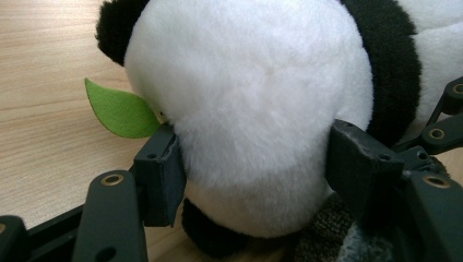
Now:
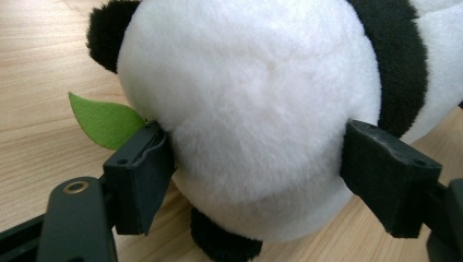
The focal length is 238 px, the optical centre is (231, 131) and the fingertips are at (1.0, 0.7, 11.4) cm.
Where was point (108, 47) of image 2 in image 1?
[117, 41]
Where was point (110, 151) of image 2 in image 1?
[117, 136]
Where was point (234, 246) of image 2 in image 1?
[220, 238]
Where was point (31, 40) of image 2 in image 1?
[40, 21]
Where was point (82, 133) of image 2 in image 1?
[85, 115]
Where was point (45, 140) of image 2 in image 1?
[51, 119]
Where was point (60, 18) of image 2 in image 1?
[69, 0]
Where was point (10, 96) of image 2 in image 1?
[19, 76]
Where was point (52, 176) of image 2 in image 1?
[57, 153]
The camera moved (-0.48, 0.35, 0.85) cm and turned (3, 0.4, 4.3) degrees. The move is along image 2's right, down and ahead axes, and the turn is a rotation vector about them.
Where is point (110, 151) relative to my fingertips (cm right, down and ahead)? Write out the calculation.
In image 1: (117, 136)
Lens distortion: small
Corrected for the turn = (117, 136) rotated by (-3, -0.4, -4.3) degrees = (116, 157)
Parallax in x = 116 - 110 = 6 px, too small to triangulate
Depth ~ 14.0 cm
Right of the camera = (x - centre x) * depth / focal length = (110 - 231) * 14.0 / 238 = -7.1 cm
Down from the camera = (y - centre y) * depth / focal length = (151 - 131) * 14.0 / 238 = 1.2 cm
Offset = (right, down, depth) - fingertips = (-7.1, 1.2, 14.0) - (1.0, 0.7, 11.4) = (-8.1, 0.5, 2.6) cm
Between the fingers? no
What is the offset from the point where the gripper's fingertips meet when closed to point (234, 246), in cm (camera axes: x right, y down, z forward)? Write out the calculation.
In image 1: (220, 238)
Lens distortion: small
Corrected for the turn = (220, 238) rotated by (-3, -0.4, -4.3) degrees = (227, 254)
Parallax in y = 254 - 246 = 8 px, too small to triangulate
Depth ~ 11.0 cm
Right of the camera = (x - centre x) * depth / focal length = (234 - 231) * 11.0 / 238 = 0.1 cm
Down from the camera = (y - centre y) * depth / focal length = (246 - 131) * 11.0 / 238 = 5.3 cm
Offset = (right, down, depth) - fingertips = (0.1, 5.3, 11.0) - (1.0, 0.7, 11.4) = (-0.9, 4.6, -0.4) cm
Between the fingers? no
